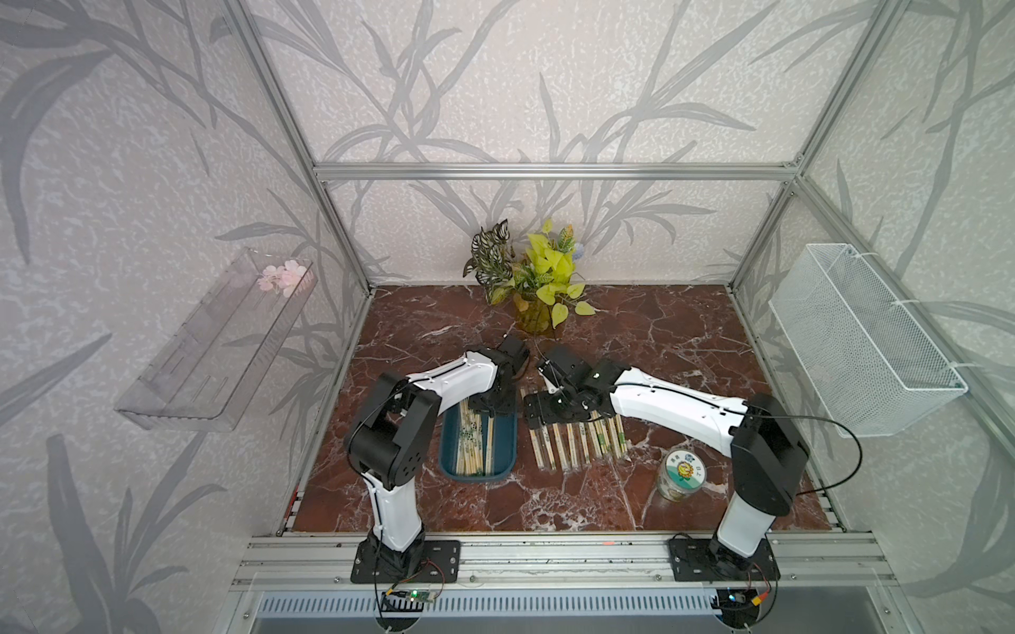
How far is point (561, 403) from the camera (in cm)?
71.9
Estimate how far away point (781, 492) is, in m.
0.45
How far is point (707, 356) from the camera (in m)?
1.06
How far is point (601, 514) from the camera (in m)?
0.81
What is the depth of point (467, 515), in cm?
80.6
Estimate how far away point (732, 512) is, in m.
0.58
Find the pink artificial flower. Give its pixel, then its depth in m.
(292, 279), 0.770 m
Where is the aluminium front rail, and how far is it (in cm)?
(631, 562), 76.1 cm
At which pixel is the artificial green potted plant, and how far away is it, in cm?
(538, 282), 92.9 cm
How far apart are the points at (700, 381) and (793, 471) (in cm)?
55.4
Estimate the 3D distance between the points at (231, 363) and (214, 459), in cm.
17.2
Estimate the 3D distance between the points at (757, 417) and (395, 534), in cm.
55.6
